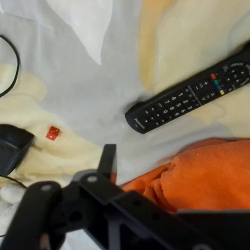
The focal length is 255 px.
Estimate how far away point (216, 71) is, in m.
0.321
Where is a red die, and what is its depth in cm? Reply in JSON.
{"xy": [53, 133], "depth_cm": 40.7}
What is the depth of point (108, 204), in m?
0.093
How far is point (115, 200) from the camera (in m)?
0.093
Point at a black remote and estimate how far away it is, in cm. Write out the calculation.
Position in the image: (202, 86)
Edge pixels: (196, 74), (209, 102)
Size in pixels = √((209 − 196)² + (102 − 74)²) = 31 px
Real size ≈ 4.3 cm
Depth = focal length × real size / size in pixels = 255 × 4.3 / 31 = 35.4 cm
